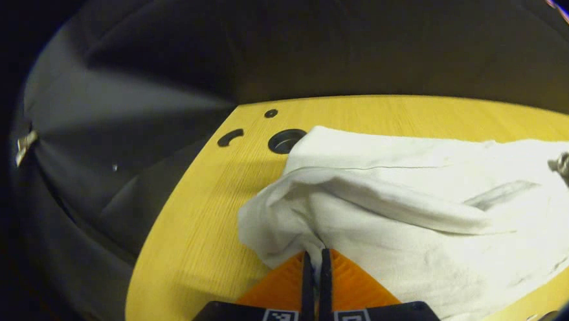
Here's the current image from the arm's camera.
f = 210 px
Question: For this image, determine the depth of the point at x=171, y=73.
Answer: Its depth is about 324 mm.

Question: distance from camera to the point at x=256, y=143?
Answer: I'd estimate 292 mm.

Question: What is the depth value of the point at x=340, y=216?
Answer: That's 149 mm.

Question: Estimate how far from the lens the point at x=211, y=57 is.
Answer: Depth: 296 mm.

